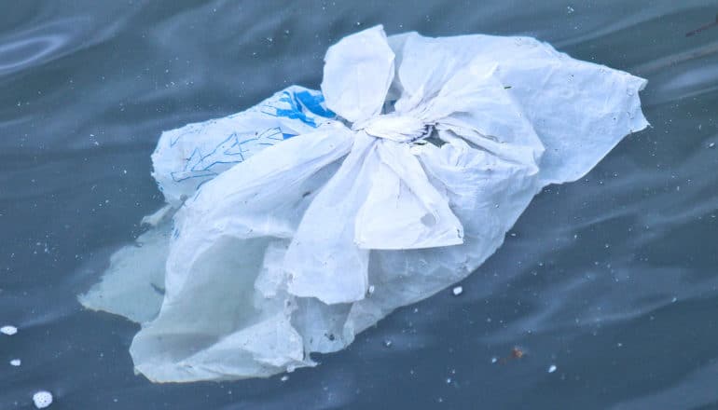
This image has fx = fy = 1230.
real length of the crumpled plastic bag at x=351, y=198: 0.400 meters
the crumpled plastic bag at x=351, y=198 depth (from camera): 0.832 meters
